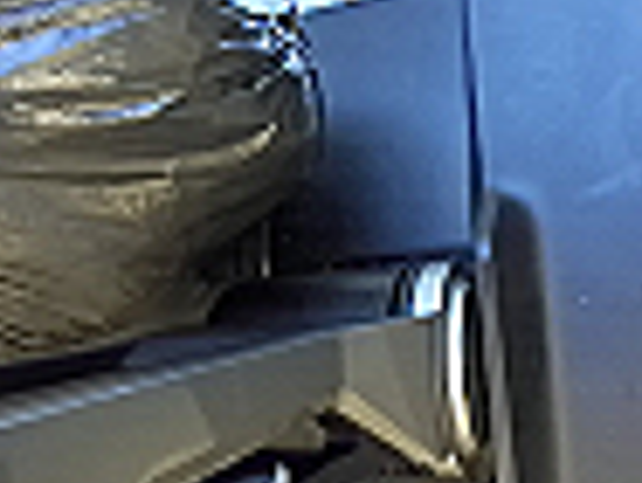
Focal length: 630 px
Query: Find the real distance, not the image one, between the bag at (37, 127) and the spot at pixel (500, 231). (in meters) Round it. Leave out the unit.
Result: 0.28
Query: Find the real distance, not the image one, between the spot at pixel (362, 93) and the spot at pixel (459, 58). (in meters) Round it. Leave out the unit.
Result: 0.09
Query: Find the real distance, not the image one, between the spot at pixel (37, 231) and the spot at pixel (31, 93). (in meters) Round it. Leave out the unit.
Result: 0.06
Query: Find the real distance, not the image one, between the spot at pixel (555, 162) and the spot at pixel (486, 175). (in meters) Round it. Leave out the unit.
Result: 0.05
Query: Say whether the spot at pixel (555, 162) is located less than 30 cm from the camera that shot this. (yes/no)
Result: no
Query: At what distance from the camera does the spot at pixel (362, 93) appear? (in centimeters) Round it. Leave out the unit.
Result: 51
